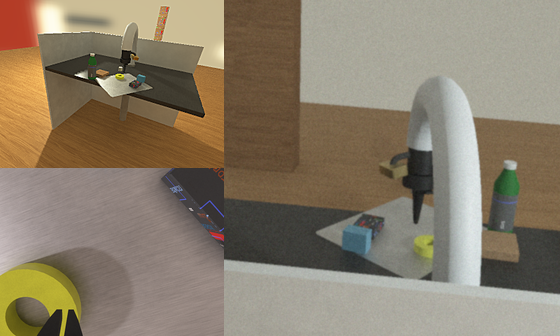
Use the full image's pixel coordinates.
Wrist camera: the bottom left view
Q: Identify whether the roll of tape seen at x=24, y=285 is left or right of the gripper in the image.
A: Left, I think.
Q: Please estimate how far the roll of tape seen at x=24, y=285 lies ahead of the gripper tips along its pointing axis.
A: 3.7 cm forward.
